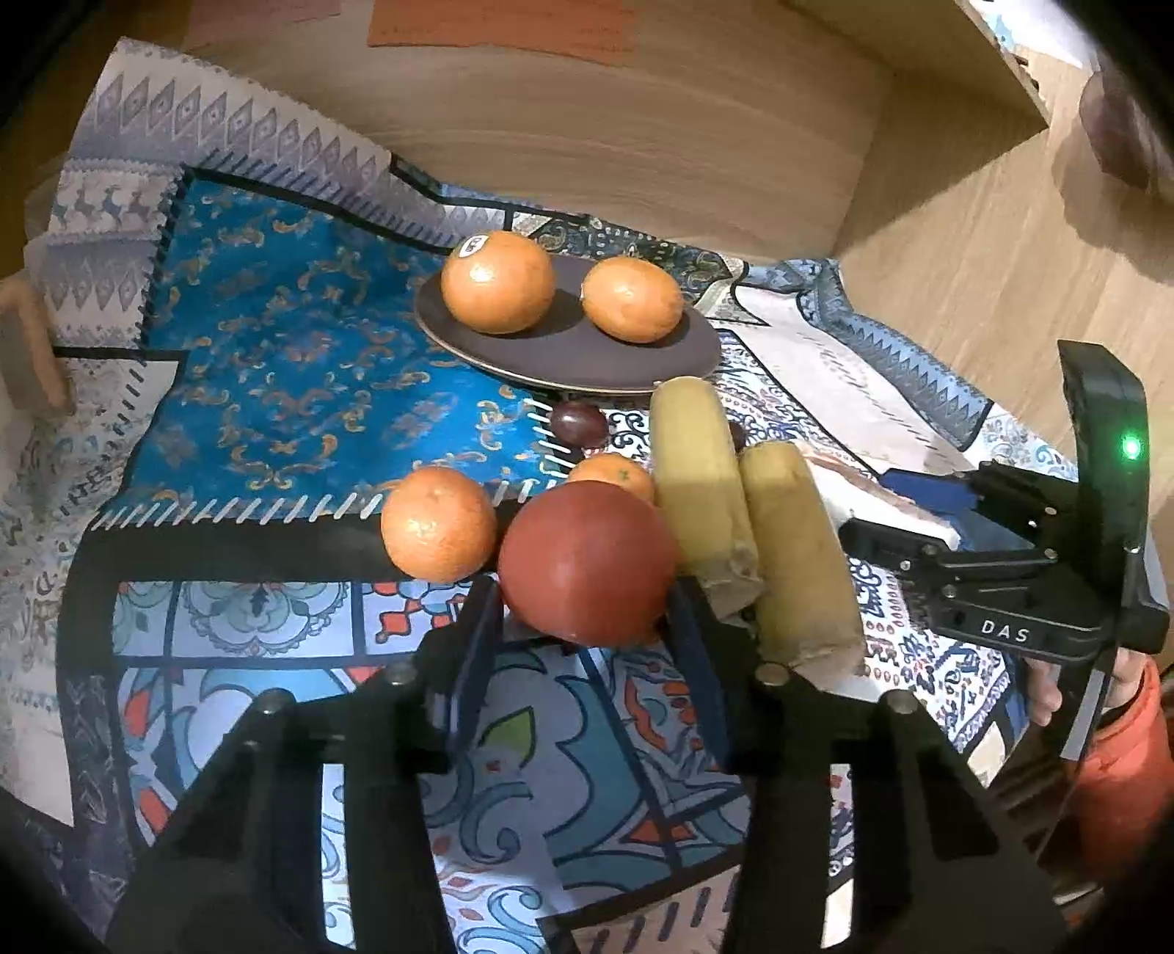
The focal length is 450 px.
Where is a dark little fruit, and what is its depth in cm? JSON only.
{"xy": [577, 422], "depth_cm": 20.0}
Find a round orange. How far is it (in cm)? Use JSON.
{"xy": [438, 525], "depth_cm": 12.3}
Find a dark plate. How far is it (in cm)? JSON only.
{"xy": [564, 352], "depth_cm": 25.3}
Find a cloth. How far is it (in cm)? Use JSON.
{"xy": [588, 789], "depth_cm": 9.6}
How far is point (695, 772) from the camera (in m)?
0.102
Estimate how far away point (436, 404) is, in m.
0.206
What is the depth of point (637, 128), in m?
0.309
